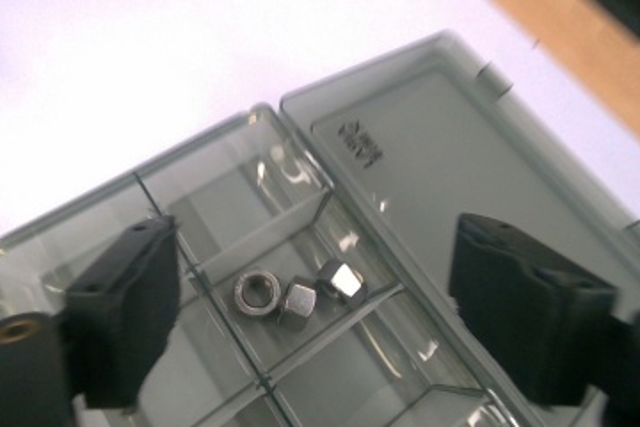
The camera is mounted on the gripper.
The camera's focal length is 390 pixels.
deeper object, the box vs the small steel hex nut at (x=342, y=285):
The box.
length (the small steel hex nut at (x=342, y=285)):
1 inch.
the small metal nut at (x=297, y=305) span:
1 inch.
